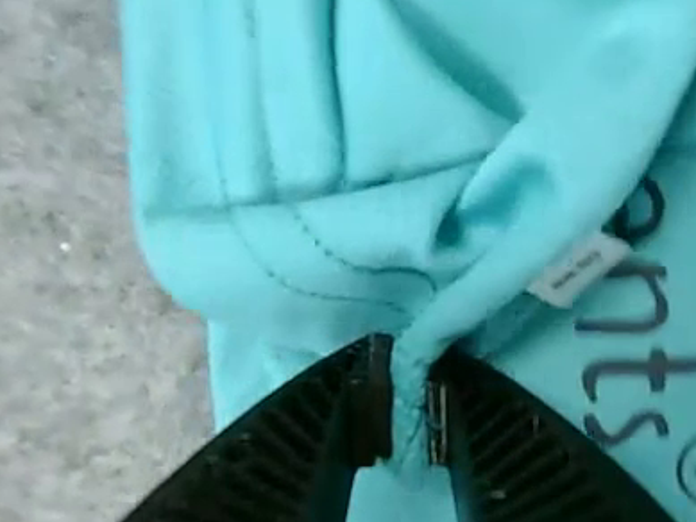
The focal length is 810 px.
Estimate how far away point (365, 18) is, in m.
0.112
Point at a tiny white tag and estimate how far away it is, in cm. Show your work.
Pixel: (598, 254)
Opposite edges: (543, 300), (614, 238)
Size in the image = sqrt((614 - 543)^2 + (300 - 238)^2) = 94 px
Physical size ≈ 1.3 cm
Depth = focal length * physical size / size in the image = 810 * 1.3 / 94 = 11.2 cm
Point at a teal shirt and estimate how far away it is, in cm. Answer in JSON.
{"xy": [441, 45], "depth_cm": 11.2}
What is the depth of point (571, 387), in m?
0.119
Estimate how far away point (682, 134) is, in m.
0.110
